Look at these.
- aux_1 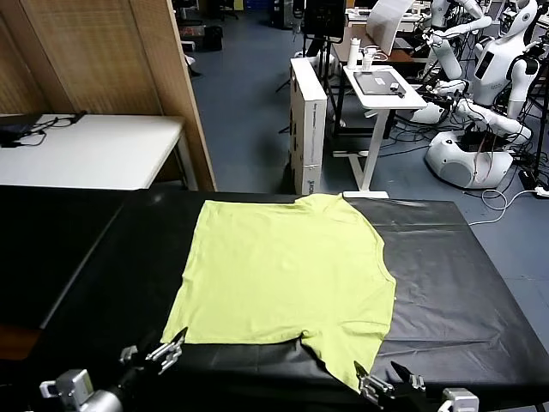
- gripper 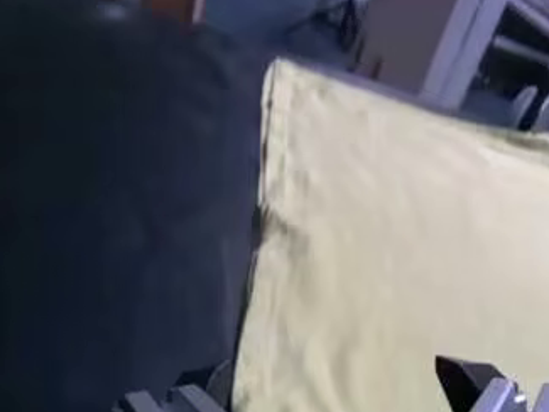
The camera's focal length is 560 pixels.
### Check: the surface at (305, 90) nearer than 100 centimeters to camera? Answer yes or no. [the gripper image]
Yes

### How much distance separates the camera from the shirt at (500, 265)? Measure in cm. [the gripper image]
42 centimeters

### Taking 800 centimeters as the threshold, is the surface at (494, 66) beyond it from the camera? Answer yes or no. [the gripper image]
No

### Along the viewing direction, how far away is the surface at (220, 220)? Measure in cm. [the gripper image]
38 centimeters

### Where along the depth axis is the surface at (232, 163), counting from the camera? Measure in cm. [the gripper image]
44 centimeters

